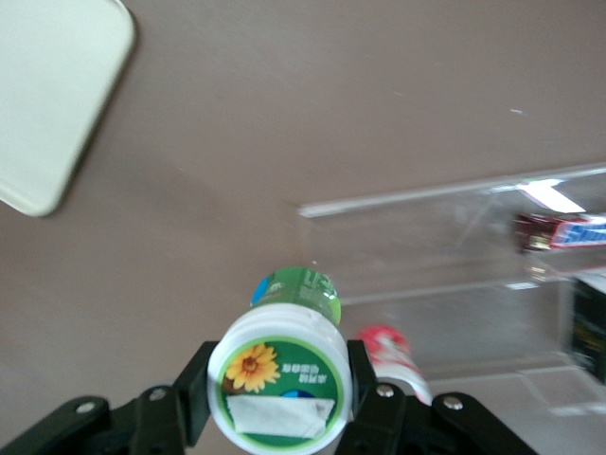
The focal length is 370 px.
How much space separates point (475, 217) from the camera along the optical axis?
0.398 m

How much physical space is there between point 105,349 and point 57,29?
37.9 centimetres

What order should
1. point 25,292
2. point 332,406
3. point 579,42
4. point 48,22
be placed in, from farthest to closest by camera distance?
point 25,292, point 48,22, point 579,42, point 332,406

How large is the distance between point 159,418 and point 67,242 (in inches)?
17.02

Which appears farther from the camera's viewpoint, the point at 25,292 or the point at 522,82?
the point at 25,292

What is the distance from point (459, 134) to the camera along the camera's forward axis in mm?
383

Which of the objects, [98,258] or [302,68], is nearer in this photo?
[302,68]

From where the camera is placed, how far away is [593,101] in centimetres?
36.7

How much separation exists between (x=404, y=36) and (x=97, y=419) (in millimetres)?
398

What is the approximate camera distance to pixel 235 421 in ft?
0.435

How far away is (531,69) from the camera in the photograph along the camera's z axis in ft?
1.200

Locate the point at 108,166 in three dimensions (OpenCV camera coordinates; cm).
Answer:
(-23.0, -7.1, 41.9)

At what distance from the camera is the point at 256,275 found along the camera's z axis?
1.416ft

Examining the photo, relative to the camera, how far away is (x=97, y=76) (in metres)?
0.398

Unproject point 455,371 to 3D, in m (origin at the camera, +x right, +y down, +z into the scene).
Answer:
(0.178, 0.171, 0.434)

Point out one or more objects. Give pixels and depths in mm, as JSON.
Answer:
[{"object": "red gum canister", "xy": [390, 355], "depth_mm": 289}, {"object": "white lid", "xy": [279, 385], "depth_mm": 130}]

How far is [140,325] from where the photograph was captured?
0.457 m

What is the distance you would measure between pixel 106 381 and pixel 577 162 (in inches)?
24.42
